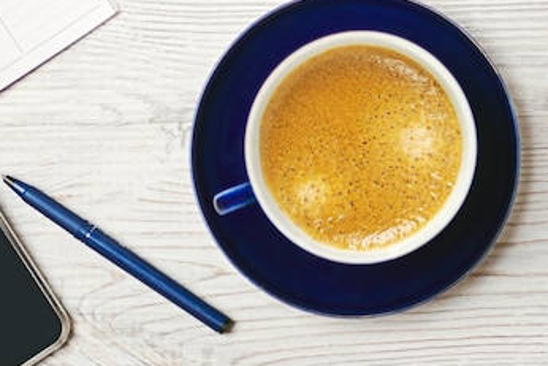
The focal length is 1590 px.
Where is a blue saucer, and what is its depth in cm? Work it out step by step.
Position in the image: (300, 263)
Opposite edges: (236, 41), (468, 273)
Apparent span = √((468 − 236)² + (273 − 41)²) = 328 px
Real span ≈ 13.9 cm
Depth = focal length × real span / apparent span = 1590 × 13.9 / 328 = 67.4 cm
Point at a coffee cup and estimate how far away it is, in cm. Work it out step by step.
Position in the image: (357, 148)
Opposite edges: (217, 211), (468, 100)
Apparent span = √((468 − 217)² + (211 − 100)²) = 274 px
Real span ≈ 11.6 cm
Depth = focal length × real span / apparent span = 1590 × 11.6 / 274 = 67.3 cm
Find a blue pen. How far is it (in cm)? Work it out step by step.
Position in the image: (121, 255)
Opposite edges: (2, 176), (228, 328)
Apparent span = √((228 − 2)² + (328 − 176)²) = 272 px
Real span ≈ 11.8 cm
Depth = focal length × real span / apparent span = 1590 × 11.8 / 272 = 69.0 cm
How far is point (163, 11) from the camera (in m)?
0.70
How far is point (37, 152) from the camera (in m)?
0.70
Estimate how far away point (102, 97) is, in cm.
70.0
